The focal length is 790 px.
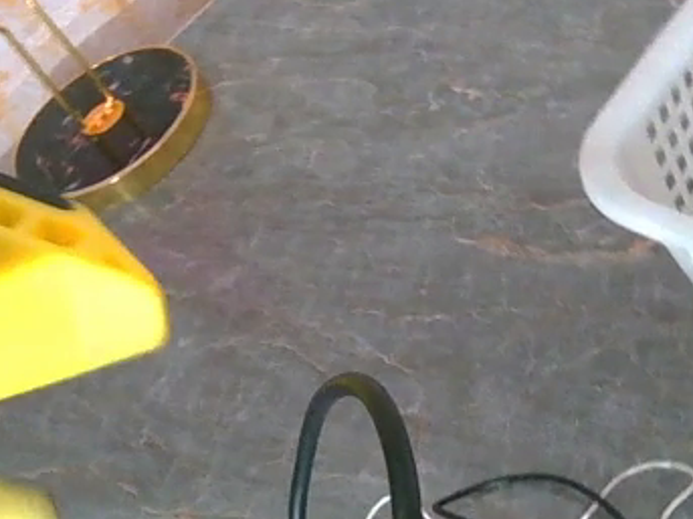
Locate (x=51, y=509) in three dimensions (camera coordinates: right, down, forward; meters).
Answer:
(-0.042, 0.036, 0.117)

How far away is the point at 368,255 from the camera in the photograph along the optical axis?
0.449 metres

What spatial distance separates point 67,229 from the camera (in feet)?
0.608

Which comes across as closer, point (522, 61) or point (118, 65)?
point (522, 61)

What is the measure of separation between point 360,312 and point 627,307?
0.461 ft

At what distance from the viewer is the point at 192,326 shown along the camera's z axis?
0.469m

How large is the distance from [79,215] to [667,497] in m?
0.250

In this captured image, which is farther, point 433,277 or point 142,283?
point 433,277

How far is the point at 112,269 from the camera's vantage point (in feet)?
0.579

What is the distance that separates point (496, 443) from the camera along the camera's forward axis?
35.2 centimetres

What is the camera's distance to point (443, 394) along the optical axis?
14.87 inches

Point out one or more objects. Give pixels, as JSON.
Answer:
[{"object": "black cable", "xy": [399, 463]}]

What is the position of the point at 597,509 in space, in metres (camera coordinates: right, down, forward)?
(0.104, 0.104, 0.317)

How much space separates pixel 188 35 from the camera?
2.201 feet

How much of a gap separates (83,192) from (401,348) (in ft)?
0.893

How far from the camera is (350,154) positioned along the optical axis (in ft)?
1.660

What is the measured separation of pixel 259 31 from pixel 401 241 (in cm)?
27.2
